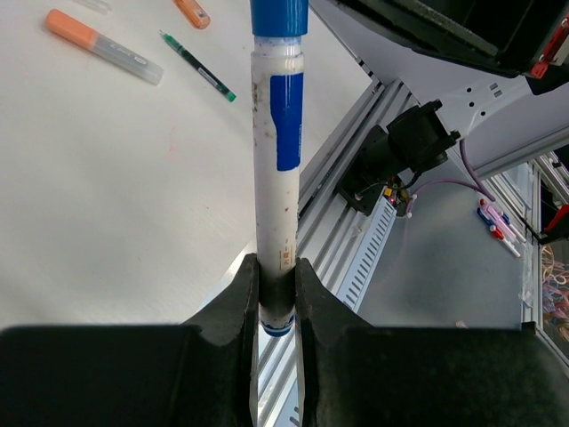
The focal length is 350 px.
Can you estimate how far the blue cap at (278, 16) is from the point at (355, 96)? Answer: About 608 mm.
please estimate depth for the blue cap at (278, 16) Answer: About 83 mm.
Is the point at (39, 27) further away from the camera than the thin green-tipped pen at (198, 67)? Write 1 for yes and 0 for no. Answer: 0
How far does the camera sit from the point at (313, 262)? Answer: About 447 mm.
